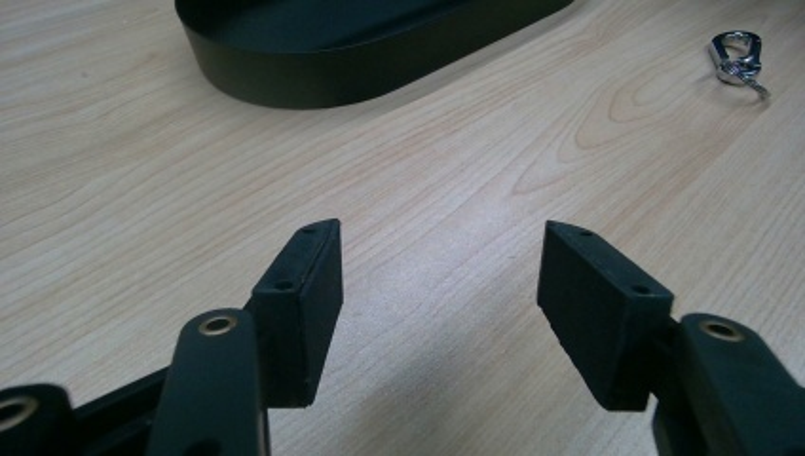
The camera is 13.1 centimetres above the table.
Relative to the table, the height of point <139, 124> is 0.0 centimetres.
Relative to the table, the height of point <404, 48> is 2.1 centimetres.
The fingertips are 3.6 centimetres off the table.
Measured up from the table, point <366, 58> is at 2.3 centimetres.
